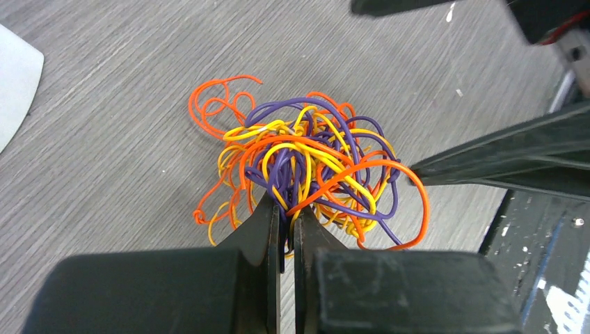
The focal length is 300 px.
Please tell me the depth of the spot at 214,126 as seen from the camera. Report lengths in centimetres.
22.3 cm.
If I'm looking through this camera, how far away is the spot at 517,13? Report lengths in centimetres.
14.2 cm.
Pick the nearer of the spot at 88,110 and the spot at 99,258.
The spot at 99,258.
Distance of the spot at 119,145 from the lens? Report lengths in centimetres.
20.3 cm.
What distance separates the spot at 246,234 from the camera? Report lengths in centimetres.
9.2 cm.
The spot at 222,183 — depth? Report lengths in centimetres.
21.7 cm.
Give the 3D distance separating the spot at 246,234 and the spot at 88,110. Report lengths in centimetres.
17.6 cm.
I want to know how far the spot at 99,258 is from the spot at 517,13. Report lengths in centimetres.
18.8 cm.
